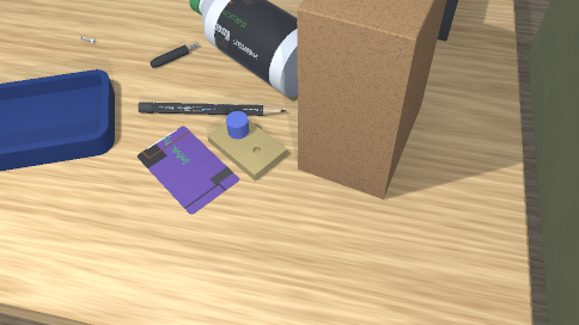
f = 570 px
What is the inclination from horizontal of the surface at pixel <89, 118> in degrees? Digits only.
0
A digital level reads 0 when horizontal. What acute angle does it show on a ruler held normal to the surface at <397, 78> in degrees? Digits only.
0
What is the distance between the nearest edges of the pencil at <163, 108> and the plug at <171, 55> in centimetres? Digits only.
5.2
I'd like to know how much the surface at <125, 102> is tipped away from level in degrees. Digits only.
0
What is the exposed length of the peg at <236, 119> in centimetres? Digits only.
1.6
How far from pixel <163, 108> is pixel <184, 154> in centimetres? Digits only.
5.7
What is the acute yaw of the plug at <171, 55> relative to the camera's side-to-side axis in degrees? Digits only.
34
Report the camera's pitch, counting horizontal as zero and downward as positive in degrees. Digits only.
53
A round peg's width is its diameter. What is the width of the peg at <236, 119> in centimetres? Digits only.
2.0
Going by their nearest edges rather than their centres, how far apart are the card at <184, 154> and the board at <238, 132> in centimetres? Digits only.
0.5
